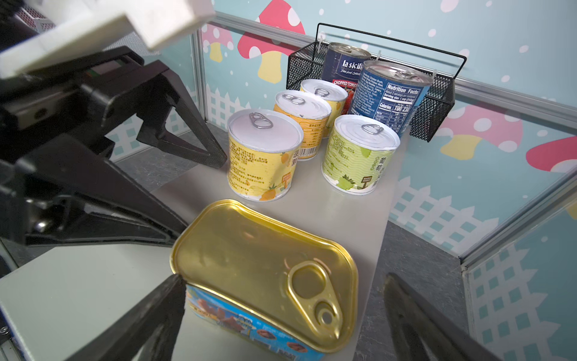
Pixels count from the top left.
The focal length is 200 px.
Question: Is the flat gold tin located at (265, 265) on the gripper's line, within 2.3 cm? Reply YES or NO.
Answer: YES

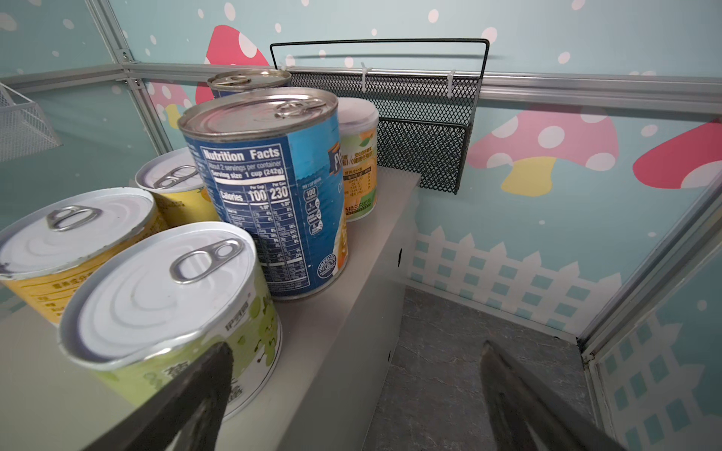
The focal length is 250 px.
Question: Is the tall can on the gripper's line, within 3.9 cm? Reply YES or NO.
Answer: NO

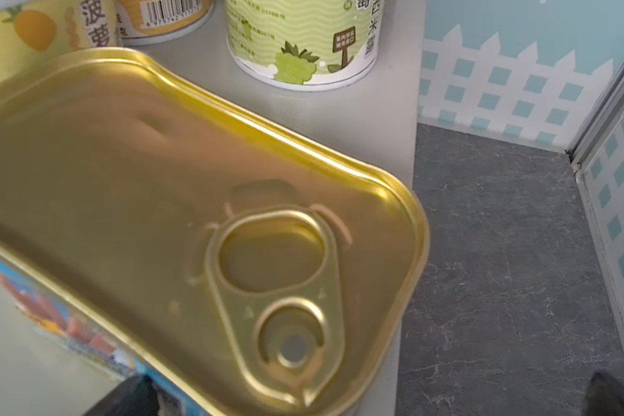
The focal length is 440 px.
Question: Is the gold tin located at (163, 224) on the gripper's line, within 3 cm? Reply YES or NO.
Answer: NO

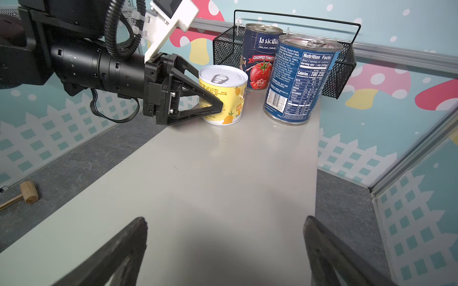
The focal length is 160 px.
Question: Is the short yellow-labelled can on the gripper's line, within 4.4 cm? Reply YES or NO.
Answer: YES

